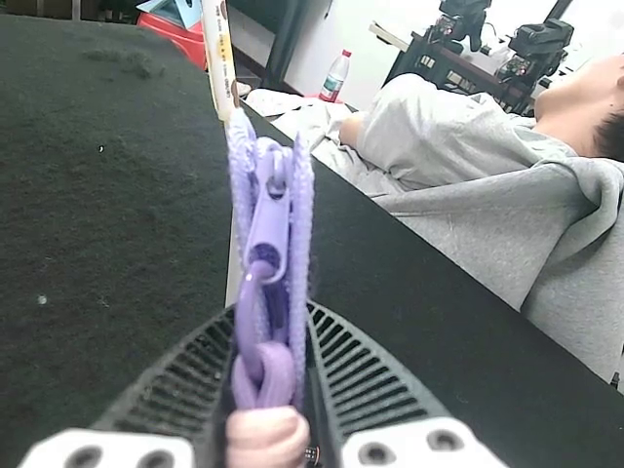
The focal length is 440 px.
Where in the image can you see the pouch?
[265, 245]

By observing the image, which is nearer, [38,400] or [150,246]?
[38,400]

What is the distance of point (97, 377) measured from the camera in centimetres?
27.2

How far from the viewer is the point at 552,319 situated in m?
0.53

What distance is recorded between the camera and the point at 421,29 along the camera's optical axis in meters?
1.14

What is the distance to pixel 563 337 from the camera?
0.53 m

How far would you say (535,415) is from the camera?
1.242 ft

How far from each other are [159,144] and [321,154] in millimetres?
342

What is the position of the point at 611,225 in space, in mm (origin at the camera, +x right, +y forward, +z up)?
(329, 477, 2)

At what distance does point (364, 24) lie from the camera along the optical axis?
2026mm

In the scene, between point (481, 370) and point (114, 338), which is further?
point (481, 370)

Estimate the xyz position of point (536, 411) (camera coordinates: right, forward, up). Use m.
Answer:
(0.199, 0.382, -0.159)

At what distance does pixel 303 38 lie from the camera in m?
2.27

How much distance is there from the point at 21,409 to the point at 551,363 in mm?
449

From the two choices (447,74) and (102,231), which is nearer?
(102,231)

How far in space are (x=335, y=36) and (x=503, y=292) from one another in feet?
6.20

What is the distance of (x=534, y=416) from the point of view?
37.7 centimetres

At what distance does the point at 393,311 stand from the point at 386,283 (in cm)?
3.7
